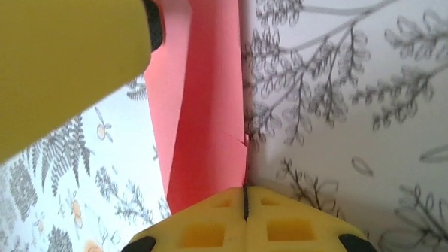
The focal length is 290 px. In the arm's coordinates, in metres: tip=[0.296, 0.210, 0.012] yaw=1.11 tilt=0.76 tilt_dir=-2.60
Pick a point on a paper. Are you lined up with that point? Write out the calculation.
Paper: at (203, 60)
Spot straight below the gripper: (251, 199)
Gap right in the picture ≈ -0.015 m
Gap up in the picture ≈ 0.045 m
Picture right, in the arm's axes = (cos(yaw), sin(yaw)) = (cos(1.11), sin(1.11)) = (0.445, 0.896)
Picture up, in the arm's axes = (-sin(yaw), cos(yaw)) = (-0.896, 0.445)
Move = gap right × picture right + gap up × picture up = -0.015 × (0.445, 0.896) + 0.045 × (-0.896, 0.445) = (-0.047, 0.007) m
Goal = tip + move = (0.296, 0.210) + (-0.047, 0.007) = (0.249, 0.217) m
Distance to move = √((-0.047)² + 0.007²) = 0.048 m
Lined up (within 0.02 m)? 0.048 ≥ 0.02, so no
